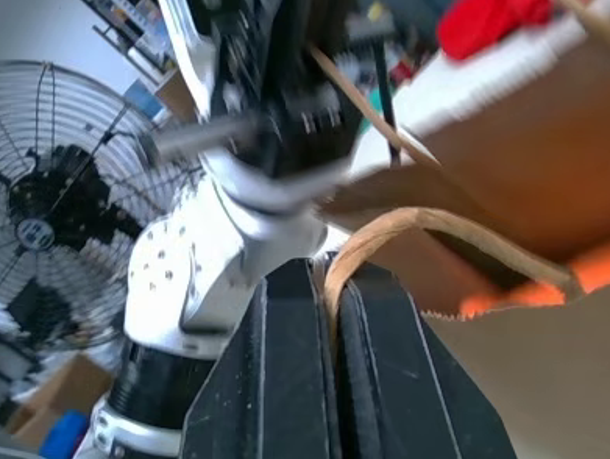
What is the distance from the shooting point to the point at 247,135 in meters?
0.19

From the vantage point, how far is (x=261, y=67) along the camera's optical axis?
17.6 centimetres

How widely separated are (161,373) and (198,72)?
135mm

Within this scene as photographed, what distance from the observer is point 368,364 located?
0.223ft

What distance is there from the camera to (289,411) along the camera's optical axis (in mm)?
60

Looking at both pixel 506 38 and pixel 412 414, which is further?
pixel 506 38

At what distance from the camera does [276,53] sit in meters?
0.17

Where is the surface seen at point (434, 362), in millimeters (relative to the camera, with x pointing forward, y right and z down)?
(69, 14, 15)

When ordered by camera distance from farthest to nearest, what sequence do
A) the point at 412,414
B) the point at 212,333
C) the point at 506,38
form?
the point at 506,38, the point at 212,333, the point at 412,414

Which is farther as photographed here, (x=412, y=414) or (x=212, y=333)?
(x=212, y=333)

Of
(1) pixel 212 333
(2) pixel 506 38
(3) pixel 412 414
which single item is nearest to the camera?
(3) pixel 412 414

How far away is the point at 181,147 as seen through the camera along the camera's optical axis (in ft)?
0.60

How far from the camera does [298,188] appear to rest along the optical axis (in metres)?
0.21

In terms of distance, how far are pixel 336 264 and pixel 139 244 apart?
22.0 cm

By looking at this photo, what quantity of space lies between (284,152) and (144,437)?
16.2 centimetres

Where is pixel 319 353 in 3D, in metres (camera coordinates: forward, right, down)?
(0.067, 0.001, 0.013)

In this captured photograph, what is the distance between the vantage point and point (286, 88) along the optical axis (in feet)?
0.59

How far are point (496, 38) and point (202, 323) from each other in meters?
0.53

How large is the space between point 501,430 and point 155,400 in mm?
238

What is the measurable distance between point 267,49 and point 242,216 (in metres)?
0.08

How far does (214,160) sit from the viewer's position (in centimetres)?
21.1

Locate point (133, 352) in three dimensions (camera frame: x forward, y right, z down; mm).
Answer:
(283, -80, 57)
